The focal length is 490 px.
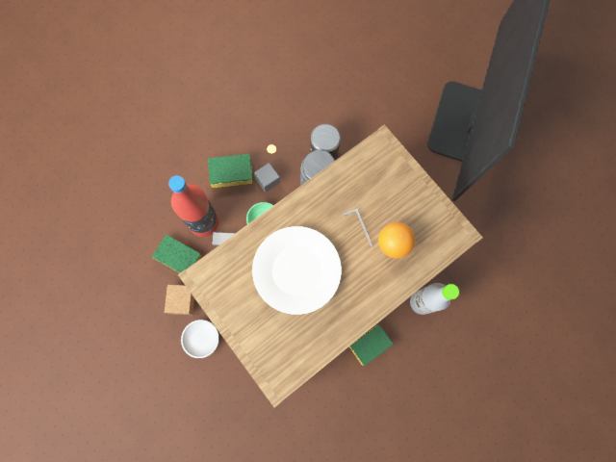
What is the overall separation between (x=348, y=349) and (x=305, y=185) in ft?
1.448

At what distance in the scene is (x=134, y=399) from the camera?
114.0cm

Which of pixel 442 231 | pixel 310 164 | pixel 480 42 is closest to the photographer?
pixel 442 231

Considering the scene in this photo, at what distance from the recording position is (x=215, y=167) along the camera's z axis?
1.244 metres

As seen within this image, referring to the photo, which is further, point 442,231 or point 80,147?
point 80,147

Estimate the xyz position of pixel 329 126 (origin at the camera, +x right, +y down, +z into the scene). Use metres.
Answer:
(0.053, -0.255, 1.199)

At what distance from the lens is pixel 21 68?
133.0 cm

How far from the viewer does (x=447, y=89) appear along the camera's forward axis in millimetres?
1344

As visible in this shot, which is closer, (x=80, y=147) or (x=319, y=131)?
(x=319, y=131)

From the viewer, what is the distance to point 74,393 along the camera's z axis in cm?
114.0

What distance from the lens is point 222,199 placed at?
1.261m

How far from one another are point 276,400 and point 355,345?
1.049 ft

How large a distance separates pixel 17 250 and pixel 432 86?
116.3cm

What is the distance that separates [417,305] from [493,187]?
39.6 cm

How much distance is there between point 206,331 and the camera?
3.864ft

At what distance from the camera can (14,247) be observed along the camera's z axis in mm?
1215

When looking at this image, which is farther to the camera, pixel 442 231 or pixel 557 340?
pixel 557 340

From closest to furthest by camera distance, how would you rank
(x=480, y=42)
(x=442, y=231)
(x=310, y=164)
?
(x=442, y=231)
(x=310, y=164)
(x=480, y=42)

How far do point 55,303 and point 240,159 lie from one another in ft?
1.870

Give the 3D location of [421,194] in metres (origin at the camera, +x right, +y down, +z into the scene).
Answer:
(0.226, -0.072, 0.982)

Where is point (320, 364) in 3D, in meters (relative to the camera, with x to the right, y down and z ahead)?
(0.022, 0.244, 0.898)

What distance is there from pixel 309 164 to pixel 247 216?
205 millimetres

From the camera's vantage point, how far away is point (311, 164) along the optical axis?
1159mm
